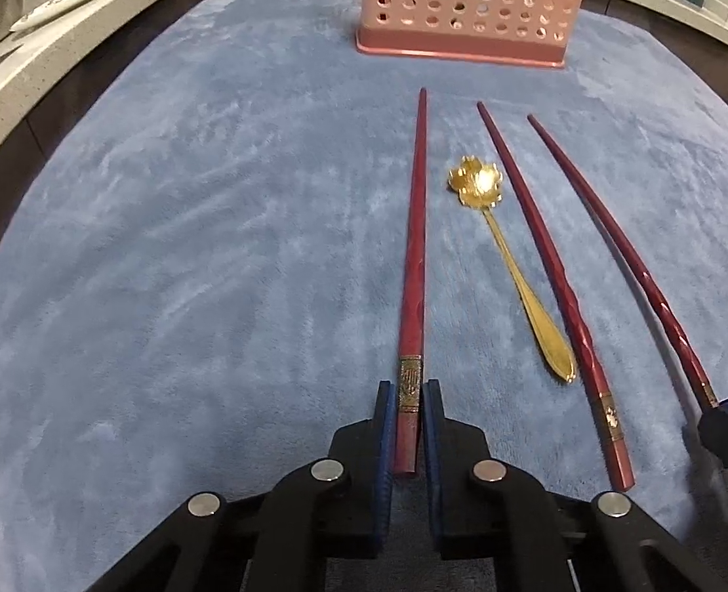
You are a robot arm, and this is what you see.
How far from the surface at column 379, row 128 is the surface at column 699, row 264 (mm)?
206 mm
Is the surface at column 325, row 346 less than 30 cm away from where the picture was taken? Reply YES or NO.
YES
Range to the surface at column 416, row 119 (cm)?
22.9 cm
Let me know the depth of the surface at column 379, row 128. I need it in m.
0.224 m
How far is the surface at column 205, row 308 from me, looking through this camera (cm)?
16.1 cm
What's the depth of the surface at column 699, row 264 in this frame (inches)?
6.7 in
